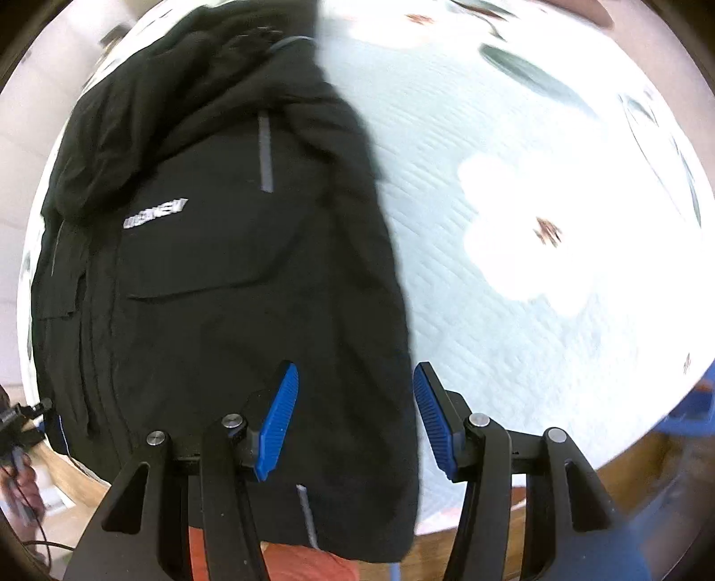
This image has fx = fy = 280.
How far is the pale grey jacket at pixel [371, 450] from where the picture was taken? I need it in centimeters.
The camera can't see the pale grey jacket from here.
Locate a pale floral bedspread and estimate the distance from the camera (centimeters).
[514, 313], 16.6cm
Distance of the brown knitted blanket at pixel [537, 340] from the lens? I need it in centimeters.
I don't see the brown knitted blanket anywhere in the frame.
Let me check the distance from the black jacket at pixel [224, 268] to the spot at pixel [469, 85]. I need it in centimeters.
26.6cm
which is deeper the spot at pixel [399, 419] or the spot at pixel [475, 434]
the spot at pixel [399, 419]
